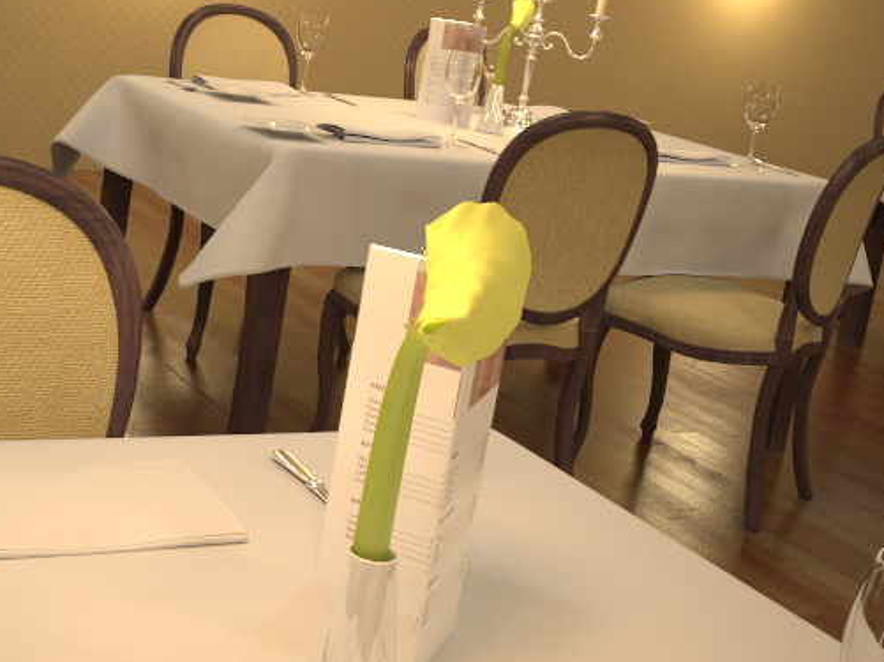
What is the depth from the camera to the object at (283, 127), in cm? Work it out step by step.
Edge pixels: (246, 123), (331, 133)
Physical span across the view ≈ 19.7 cm
Apparent span = √((331 - 246)² + (133 - 123)²) = 86 px
Focal length ≈ 1560 px
Depth = focal length · physical span / apparent span = 1560 · 19.7 / 86 = 357.3 cm
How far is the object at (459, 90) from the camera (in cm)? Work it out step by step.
Edge pixels: (458, 51), (452, 145)
Physical span across the view ≈ 23.1 cm
Apparent span = √((458 - 452)² + (145 - 51)²) = 94 px
Depth = focal length · physical span / apparent span = 1560 · 23.1 / 94 = 383.4 cm
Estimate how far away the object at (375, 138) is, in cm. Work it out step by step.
Edge pixels: (310, 129), (442, 144)
Physical span across the view ≈ 31.6 cm
Apparent span = √((442 - 310)² + (144 - 129)²) = 133 px
Depth = focal length · physical span / apparent span = 1560 · 31.6 / 133 = 370.6 cm
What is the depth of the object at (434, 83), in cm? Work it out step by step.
Edge pixels: (459, 21), (441, 123)
Physical span across the view ≈ 28.1 cm
Apparent span = √((459 - 441)² + (123 - 21)²) = 104 px
Depth = focal length · physical span / apparent span = 1560 · 28.1 / 104 = 421.5 cm
